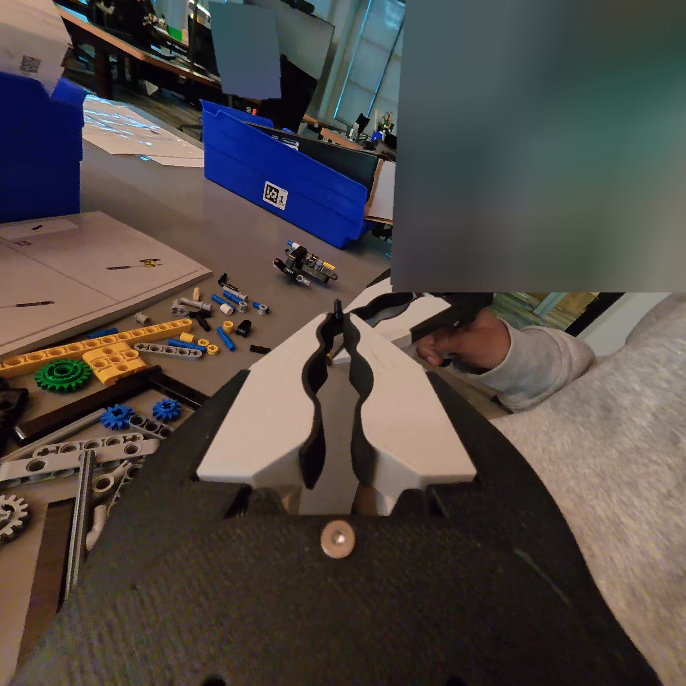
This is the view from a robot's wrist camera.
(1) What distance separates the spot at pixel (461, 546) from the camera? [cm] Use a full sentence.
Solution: Measured from the camera, the spot at pixel (461, 546) is 4.9 cm away.
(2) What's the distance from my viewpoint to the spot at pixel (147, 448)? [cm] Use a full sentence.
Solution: The spot at pixel (147, 448) lies at roughly 14.1 cm from the camera.
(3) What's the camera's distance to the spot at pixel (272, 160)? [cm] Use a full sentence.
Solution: The z-distance from the camera to the spot at pixel (272, 160) is 43.2 cm.
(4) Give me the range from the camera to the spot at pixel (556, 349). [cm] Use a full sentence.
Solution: The spot at pixel (556, 349) appears at a camera distance of 30.6 cm.
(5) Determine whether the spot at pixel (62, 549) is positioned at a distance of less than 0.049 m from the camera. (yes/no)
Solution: No
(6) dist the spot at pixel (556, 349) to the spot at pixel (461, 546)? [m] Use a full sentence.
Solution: A string stretched from the spot at pixel (556, 349) to the spot at pixel (461, 546) would measure 0.331 m.
